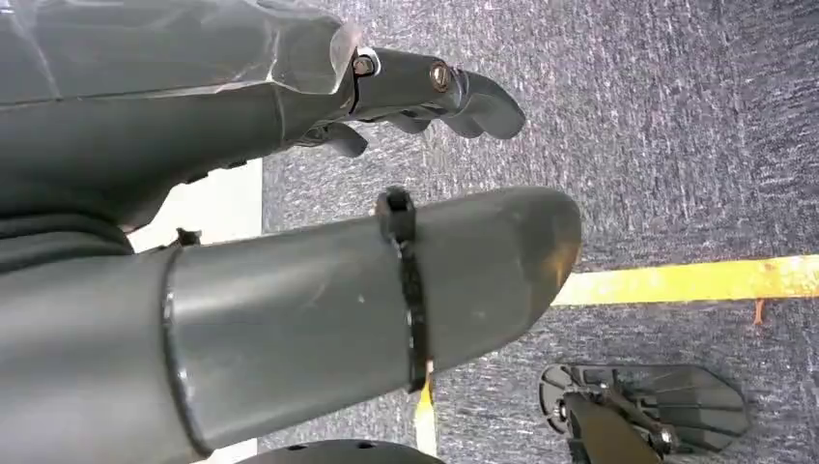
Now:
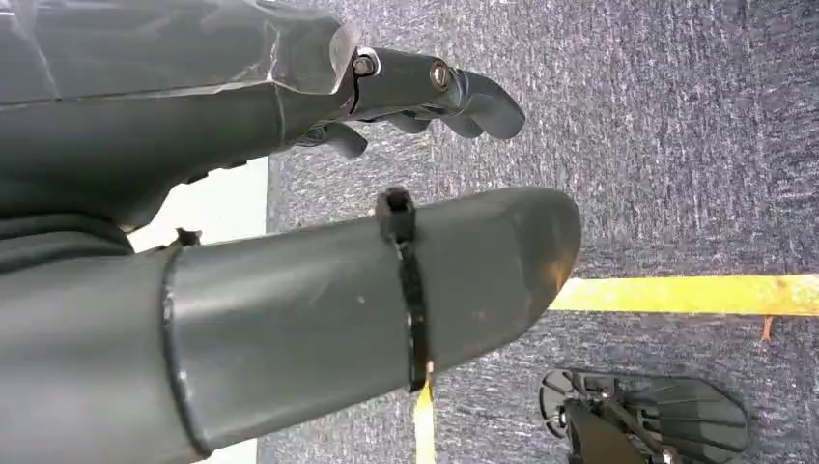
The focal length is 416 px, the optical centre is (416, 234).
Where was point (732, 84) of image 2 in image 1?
[711, 76]
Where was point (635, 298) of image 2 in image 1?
[629, 289]
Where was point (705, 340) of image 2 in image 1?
[699, 327]
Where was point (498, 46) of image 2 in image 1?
[485, 51]
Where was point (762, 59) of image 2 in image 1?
[738, 51]
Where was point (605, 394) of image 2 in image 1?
[604, 385]
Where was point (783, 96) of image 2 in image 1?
[761, 85]
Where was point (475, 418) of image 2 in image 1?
[476, 418]
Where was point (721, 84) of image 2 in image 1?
[701, 77]
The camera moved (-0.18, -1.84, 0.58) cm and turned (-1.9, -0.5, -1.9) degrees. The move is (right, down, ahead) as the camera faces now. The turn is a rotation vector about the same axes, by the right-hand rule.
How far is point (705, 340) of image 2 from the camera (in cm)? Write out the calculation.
Same point in image 1: (699, 327)
Lens distortion: small
Corrected for the turn = (699, 327) rotated by (1.9, 0.5, 1.9) degrees = (699, 322)
Shift in y = 322 - 340 = -18 px
Pixels from centre = 322 - 234 = 88 px
Depth = (focal length * move down - pixels from centre * move ahead) / shift = (416 * (-1.84) - 88 * 0.58) / (-18) = (-765.44 - 51.04) / (-18) = -816.48 / (-18) = 45.4 cm
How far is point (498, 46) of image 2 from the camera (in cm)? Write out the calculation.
Same point in image 1: (485, 51)
Lens distortion: small
Corrected for the turn = (485, 51) rotated by (1.9, 0.5, 1.9) degrees = (496, 36)
Shift in y = 36 - 46 = -10 px
Pixels from centre = 36 - 234 = -198 px
Depth = (focal length * move down - pixels from centre * move ahead) / shift = (416 * (-1.84) - (-198) * 0.58) / (-10) = (-765.44 - (-114.84)) / (-10) = -650.6 / (-10) = 65.1 cm
